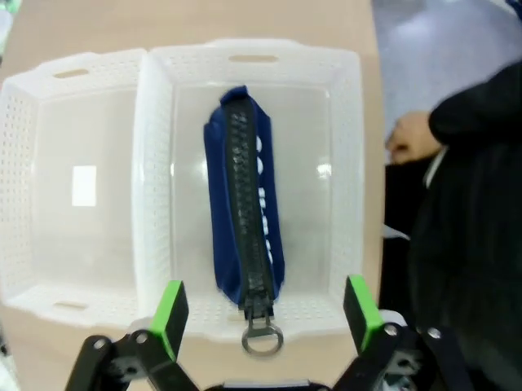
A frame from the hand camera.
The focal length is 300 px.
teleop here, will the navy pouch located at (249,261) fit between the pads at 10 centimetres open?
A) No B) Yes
B) Yes
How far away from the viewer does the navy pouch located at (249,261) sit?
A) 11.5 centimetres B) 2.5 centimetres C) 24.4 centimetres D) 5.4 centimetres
C) 24.4 centimetres
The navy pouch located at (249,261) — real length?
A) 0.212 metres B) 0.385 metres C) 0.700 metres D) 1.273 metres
A) 0.212 metres
